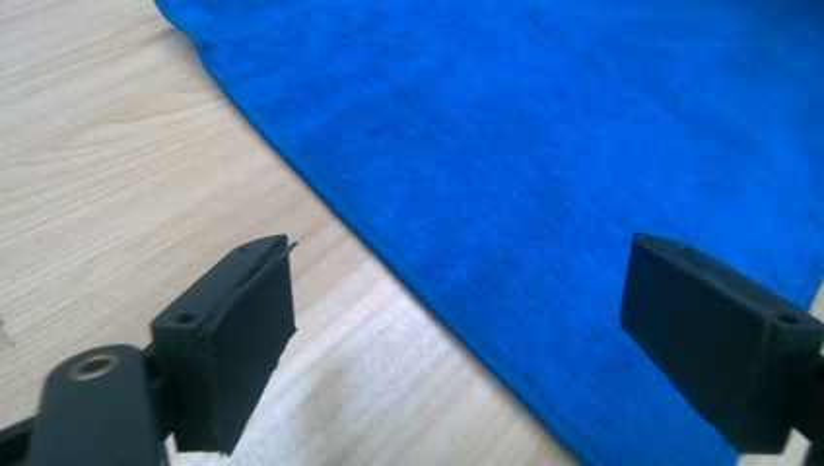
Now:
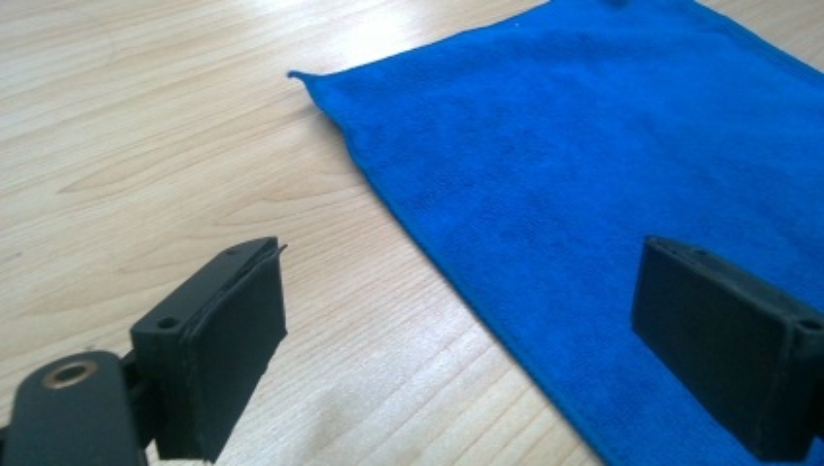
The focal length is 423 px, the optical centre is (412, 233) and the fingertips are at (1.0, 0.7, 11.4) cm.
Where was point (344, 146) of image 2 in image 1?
[199, 59]
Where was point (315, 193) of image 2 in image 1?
[169, 111]
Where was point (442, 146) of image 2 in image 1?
[310, 54]
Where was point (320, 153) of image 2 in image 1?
[178, 72]
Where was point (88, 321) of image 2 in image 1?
out of view
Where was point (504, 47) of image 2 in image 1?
out of view
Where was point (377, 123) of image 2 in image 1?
[242, 38]
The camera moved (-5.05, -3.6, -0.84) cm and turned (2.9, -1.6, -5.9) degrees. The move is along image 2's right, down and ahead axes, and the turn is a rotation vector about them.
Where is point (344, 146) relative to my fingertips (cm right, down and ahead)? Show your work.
Same point in image 1: (199, 59)
Lens distortion: small
Without the rotation = (199, 59) rotated by (-2.9, 1.6, 5.9) degrees = (235, 66)
Shift in x = 235 − 344 = -109 px
Pixels from centre = 235 − 412 = -177 px
Depth = (focal length × move right − pixels from centre × move ahead) / shift = (423 × (-5.05) − (-177) × (-0.84)) / (-109) = (-2136.15 − 148.68) / (-109) = -2284.83 / (-109) = 21.0 cm
Right of the camera = (x − centre x) × depth / focal length = (344 − 412) × 21.0 / 423 = -3.4 cm
Down from the camera = (y − centre y) × depth / focal length = (146 − 233) × 21.0 / 423 = -4.3 cm
From the fingertips = (right, down, depth) − fingertips = (-3.4, -4.3, 21.0) − (1.0, 0.7, 11.4) = (-4.4, -5.0, 9.6) cm
Would closing now pinch that exact spot? no
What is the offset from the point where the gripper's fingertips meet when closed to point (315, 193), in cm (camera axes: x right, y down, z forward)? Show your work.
Same point in image 1: (169, 111)
Lens distortion: small
Without the rotation = (169, 111) rotated by (-2.9, 1.6, 5.9) degrees = (200, 113)
Shift in x = 200 − 315 = -115 px
Pixels from centre = 200 − 412 = -212 px
Depth = (focal length × move right − pixels from centre × move ahead) / shift = (423 × (-5.05) − (-212) × (-0.84)) / (-115) = (-2136.15 − 178.08) / (-115) = -2314.23 / (-115) = 20.1 cm
Right of the camera = (x − centre x) × depth / focal length = (315 − 412) × 20.1 / 423 = -4.6 cm
Down from the camera = (y − centre y) × depth / focal length = (193 − 233) × 20.1 / 423 = -1.9 cm
From the fingertips = (right, down, depth) − fingertips = (-4.6, -1.9, 20.1) − (1.0, 0.7, 11.4) = (-5.6, -2.6, 8.7) cm
Would closing now pinch that exact spot? no
